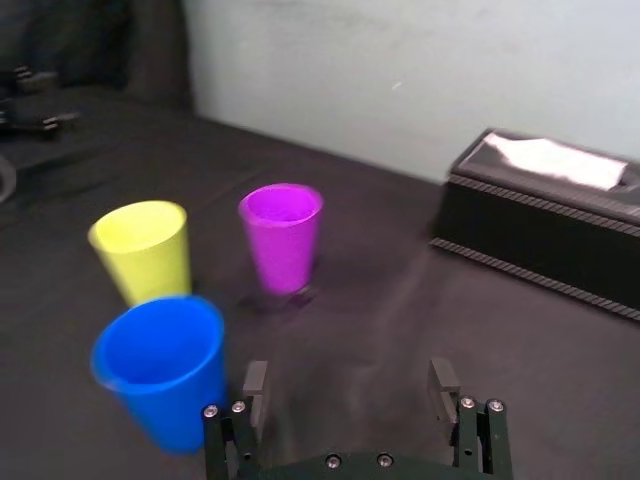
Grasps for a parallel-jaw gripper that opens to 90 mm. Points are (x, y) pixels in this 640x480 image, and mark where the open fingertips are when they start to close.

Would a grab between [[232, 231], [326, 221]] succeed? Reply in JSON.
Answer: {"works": true}

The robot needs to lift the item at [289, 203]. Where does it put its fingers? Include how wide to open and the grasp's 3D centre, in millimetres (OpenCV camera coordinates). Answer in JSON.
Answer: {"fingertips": [[233, 235], [330, 232]], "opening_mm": 83, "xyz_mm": [-36, -11, 341]}

